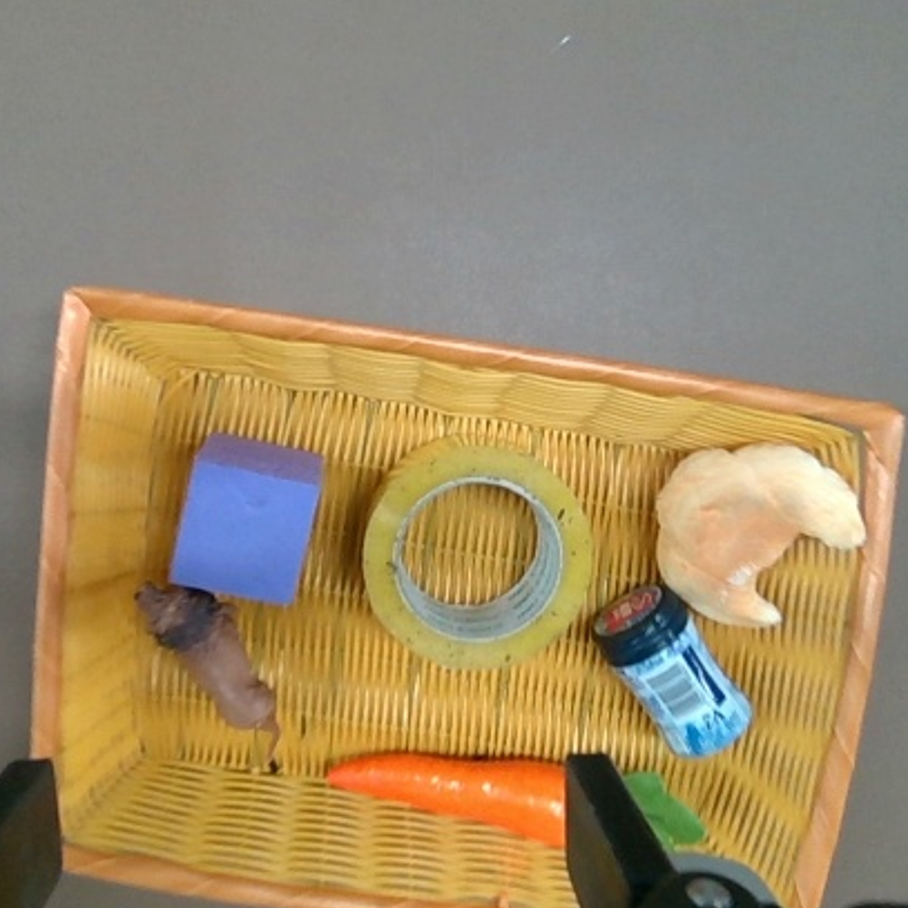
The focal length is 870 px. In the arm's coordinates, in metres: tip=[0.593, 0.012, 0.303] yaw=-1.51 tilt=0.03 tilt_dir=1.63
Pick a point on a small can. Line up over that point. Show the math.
Small can: at (645, 630)
Going straight down, the gripper lands at: (360, 501)
Gap right in the image: about 0.142 m
Gap up in the image: about -0.060 m
Image right, in the arm's axes = (cos(yaw), sin(yaw)) = (cos(-1.51), sin(-1.51)) = (0.061, -0.998)
Image up, in the arm's axes = (-sin(yaw), cos(yaw)) = (0.998, 0.061)
Move = gap right * image right + gap up * image up = 0.142 * (0.061, -0.998) + (-0.060) * (0.998, 0.061) = (-0.051, -0.145) m
Target = tip + move = (0.593, 0.012) + (-0.051, -0.145) = (0.542, -0.133) m
Length of the move = sqrt((-0.051)^2 + (-0.145)^2) = 0.154 m
Lined up to begin with (within 0.02 m)? 0.154 >= 0.02, so no
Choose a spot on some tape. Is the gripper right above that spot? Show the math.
Tape: at (503, 630)
Going straight down, the gripper lands at: (360, 501)
Gap right in the image: about 0.072 m
Gap up in the image: about -0.058 m
Image right, in the arm's axes = (cos(yaw), sin(yaw)) = (cos(-1.51), sin(-1.51)) = (0.061, -0.998)
Image up, in the arm's axes = (-sin(yaw), cos(yaw)) = (0.998, 0.061)
Move = gap right * image right + gap up * image up = 0.072 * (0.061, -0.998) + (-0.058) * (0.998, 0.061) = (-0.053, -0.075) m
Target = tip + move = (0.593, 0.012) + (-0.053, -0.075) = (0.540, -0.063) m
Length of the move = sqrt((-0.053)^2 + (-0.075)^2) = 0.092 m
Lined up (within 0.02 m)? 0.092 >= 0.02, so no
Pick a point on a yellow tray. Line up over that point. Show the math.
Yellow tray: at (166, 802)
Going straight down, the gripper lands at: (360, 501)
Gap right in the image: about -0.105 m
Gap up in the image: about -0.156 m
Image right, in the arm's axes = (cos(yaw), sin(yaw)) = (cos(-1.51), sin(-1.51)) = (0.061, -0.998)
Image up, in the arm's axes = (-sin(yaw), cos(yaw)) = (0.998, 0.061)
Move = gap right * image right + gap up * image up = -0.105 * (0.061, -0.998) + (-0.156) * (0.998, 0.061) = (-0.162, 0.095) m
Target = tip + move = (0.593, 0.012) + (-0.162, 0.095) = (0.431, 0.107) m
Length of the move = sqrt((-0.162)^2 + 0.095^2) = 0.188 m
Lined up to begin with (within 0.02 m)? 0.188 >= 0.02, so no
